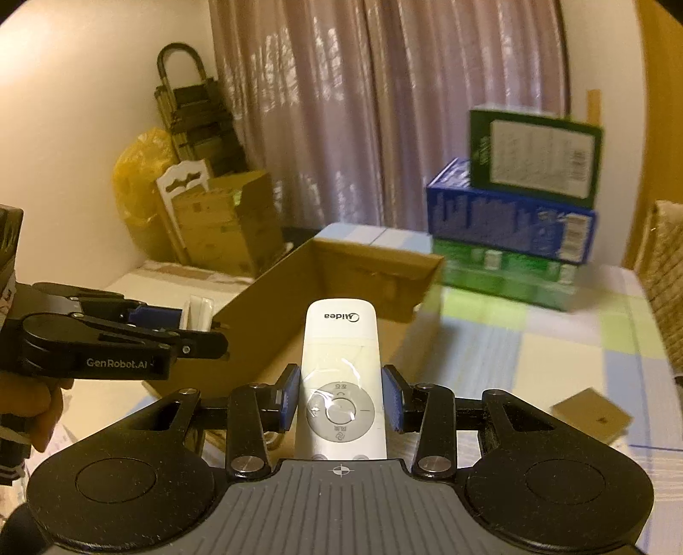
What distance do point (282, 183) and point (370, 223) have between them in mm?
601

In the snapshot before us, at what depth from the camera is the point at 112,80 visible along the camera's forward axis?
1.035 metres

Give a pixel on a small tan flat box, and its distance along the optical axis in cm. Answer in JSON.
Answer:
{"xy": [591, 415], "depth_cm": 27.5}

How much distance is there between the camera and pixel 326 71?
131.0cm

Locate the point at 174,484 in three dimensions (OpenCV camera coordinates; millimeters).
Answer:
(-31, 36, 46)

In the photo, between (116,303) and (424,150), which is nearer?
(116,303)

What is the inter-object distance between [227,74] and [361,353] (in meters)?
2.110

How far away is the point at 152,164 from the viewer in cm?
122.4

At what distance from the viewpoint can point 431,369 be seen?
41.7 cm

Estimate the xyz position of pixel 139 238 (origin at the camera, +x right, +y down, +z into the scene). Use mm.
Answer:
(-1088, -304, 1462)

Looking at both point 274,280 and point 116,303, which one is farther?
point 274,280

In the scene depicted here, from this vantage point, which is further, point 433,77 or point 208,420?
point 433,77

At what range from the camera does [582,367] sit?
1.177 ft

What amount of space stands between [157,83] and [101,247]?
968 millimetres

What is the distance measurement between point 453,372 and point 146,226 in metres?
1.523

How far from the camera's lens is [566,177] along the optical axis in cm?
34.5

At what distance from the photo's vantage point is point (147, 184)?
48.39 inches

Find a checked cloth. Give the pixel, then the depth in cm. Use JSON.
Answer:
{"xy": [567, 362], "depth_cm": 37.5}

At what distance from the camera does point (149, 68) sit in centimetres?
119.3
